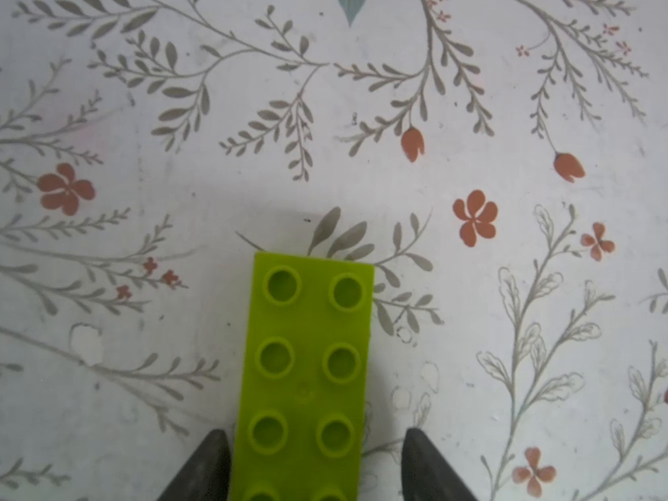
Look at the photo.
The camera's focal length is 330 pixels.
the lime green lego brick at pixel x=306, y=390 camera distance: 7.7 centimetres
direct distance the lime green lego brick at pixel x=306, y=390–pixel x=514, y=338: 7.0 centimetres
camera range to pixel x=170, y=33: 9.9 centimetres
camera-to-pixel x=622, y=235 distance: 11.6 centimetres
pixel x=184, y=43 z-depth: 10.0 centimetres
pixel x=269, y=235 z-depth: 9.9 centimetres
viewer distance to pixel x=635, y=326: 11.3 centimetres
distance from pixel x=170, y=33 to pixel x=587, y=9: 14.0 centimetres
